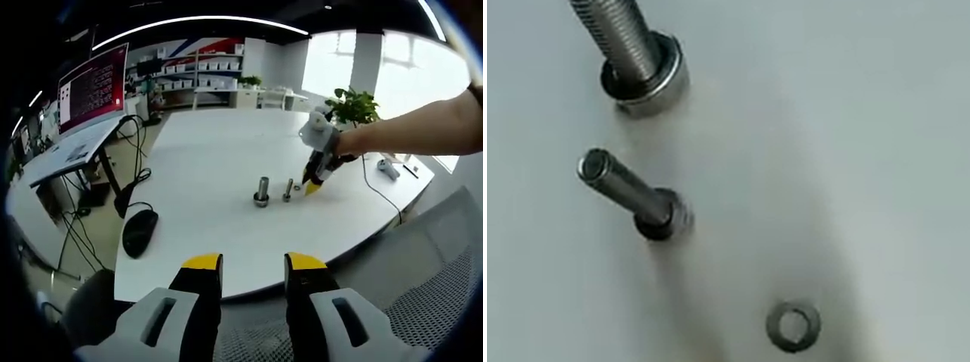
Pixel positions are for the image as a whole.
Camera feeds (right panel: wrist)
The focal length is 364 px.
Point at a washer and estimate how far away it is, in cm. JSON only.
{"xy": [794, 324], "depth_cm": 13.0}
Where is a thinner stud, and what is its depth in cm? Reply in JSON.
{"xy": [631, 192], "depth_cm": 9.1}
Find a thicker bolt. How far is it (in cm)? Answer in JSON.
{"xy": [622, 38], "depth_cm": 10.5}
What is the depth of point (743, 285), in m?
0.133
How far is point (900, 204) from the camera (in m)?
0.138
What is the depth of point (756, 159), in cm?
14.4
